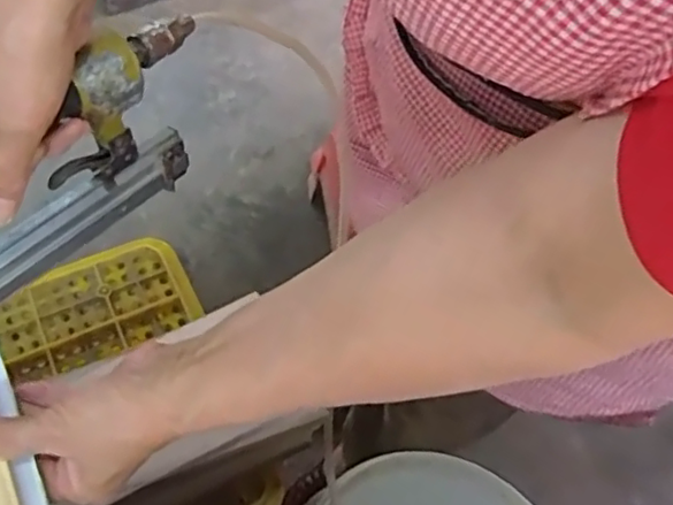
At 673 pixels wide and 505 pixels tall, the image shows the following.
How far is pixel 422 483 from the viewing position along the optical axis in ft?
2.548

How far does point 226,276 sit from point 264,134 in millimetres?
394

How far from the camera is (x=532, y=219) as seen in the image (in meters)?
0.256

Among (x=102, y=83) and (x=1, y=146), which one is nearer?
(x=1, y=146)

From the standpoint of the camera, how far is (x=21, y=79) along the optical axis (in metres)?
0.299

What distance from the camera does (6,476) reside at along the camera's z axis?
0.354 metres

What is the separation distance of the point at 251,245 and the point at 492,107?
3.078 feet

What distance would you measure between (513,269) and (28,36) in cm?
23.5

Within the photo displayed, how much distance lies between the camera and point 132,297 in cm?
86.8

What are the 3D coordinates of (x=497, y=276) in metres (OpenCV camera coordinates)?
(0.057, 0.009, 0.264)

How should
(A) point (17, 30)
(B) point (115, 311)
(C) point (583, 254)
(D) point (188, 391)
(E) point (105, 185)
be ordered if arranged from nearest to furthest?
(C) point (583, 254) < (A) point (17, 30) < (D) point (188, 391) < (E) point (105, 185) < (B) point (115, 311)

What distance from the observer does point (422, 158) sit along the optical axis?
1.549 ft

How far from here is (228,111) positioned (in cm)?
152.4

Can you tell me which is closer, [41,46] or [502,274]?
[502,274]

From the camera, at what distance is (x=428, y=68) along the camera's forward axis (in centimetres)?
41.2

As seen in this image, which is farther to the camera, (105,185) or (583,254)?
(105,185)

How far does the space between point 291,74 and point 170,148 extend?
1184mm

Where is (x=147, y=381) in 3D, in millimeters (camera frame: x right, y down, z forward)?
(-103, 71, 359)

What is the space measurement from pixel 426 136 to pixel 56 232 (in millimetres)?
246

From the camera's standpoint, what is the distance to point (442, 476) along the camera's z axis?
779 millimetres

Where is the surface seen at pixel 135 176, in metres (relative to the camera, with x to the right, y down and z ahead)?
(-0.137, -0.052, 0.442)

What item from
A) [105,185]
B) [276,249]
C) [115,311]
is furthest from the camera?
[276,249]

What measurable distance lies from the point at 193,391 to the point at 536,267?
0.181 metres
